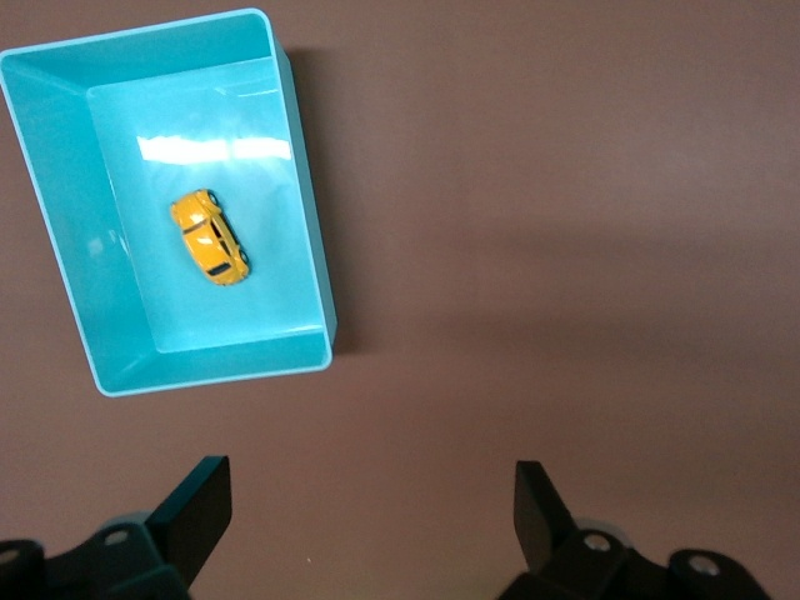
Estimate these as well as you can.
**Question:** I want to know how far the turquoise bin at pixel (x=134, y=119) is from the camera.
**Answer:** 51.2cm

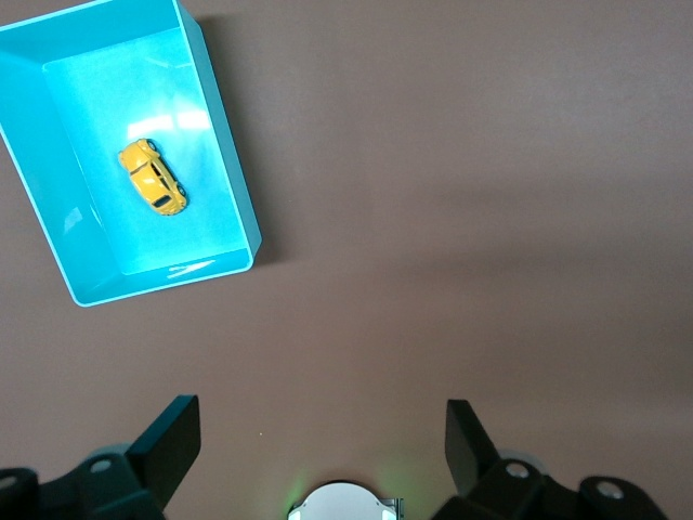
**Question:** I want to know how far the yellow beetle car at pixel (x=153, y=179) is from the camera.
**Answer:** 55.5cm

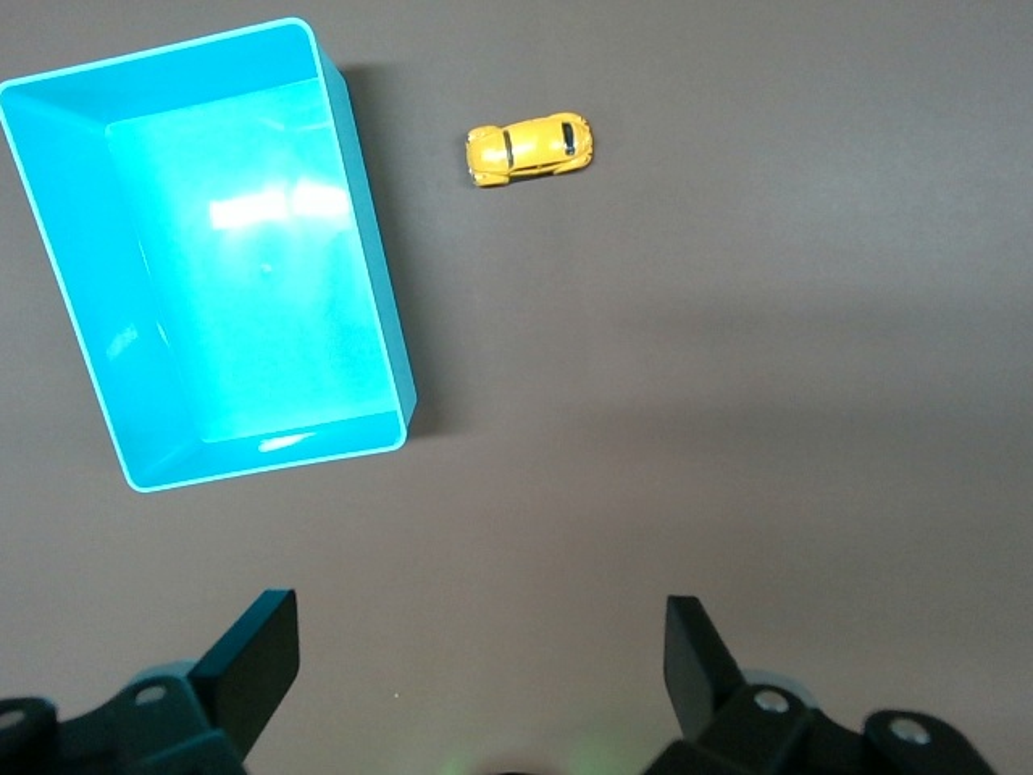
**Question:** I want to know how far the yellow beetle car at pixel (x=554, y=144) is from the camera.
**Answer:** 51.2cm

